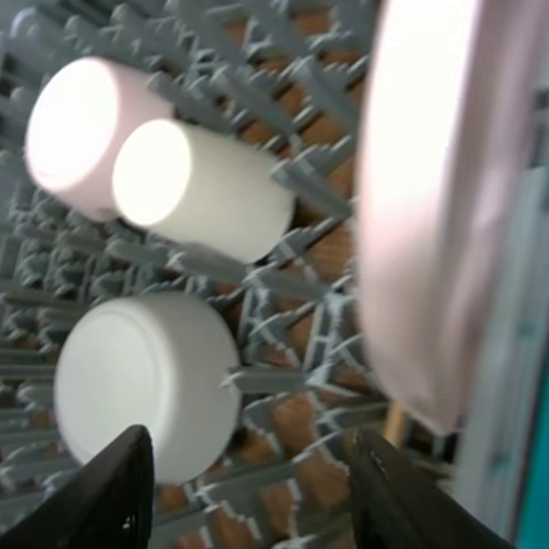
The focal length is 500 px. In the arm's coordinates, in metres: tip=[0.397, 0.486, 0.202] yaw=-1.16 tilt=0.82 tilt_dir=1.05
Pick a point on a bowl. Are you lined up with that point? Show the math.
Bowl: at (147, 380)
Going straight down, the gripper lands at: (451, 404)
Gap right in the image: about -0.133 m
Gap up in the image: about 0.011 m
Image right, in the arm's axes = (cos(yaw), sin(yaw)) = (cos(-1.16), sin(-1.16)) = (0.399, -0.917)
Image up, in the arm's axes = (-sin(yaw), cos(yaw)) = (0.917, 0.399)
Move = gap right * image right + gap up * image up = -0.133 * (0.399, -0.917) + 0.011 * (0.917, 0.399) = (-0.043, 0.126) m
Target = tip + move = (0.397, 0.486) + (-0.043, 0.126) = (0.354, 0.612) m
Length of the move = sqrt((-0.043)^2 + 0.126^2) = 0.133 m
Lined up (within 0.02 m)? 0.133 >= 0.02, so no
